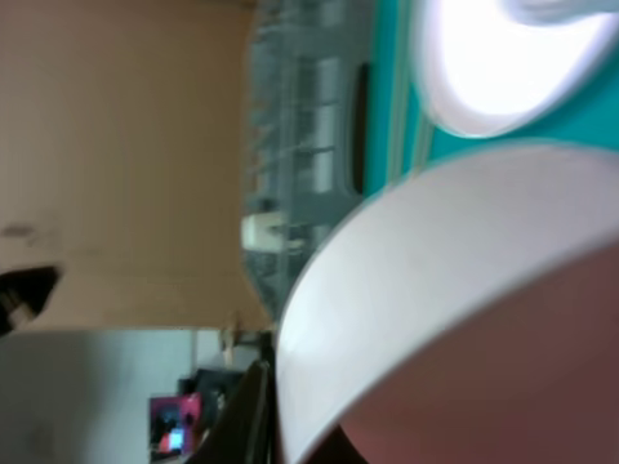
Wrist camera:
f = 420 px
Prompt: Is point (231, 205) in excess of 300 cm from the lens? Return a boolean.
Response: False

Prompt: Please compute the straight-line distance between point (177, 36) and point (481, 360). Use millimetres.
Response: It's about 1048 mm.

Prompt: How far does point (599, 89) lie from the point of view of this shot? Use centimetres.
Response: 22.1 cm, roughly.

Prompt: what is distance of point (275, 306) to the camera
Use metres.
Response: 0.570 m.

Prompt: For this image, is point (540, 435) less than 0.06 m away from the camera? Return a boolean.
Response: False

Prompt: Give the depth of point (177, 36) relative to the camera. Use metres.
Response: Around 0.966 m.

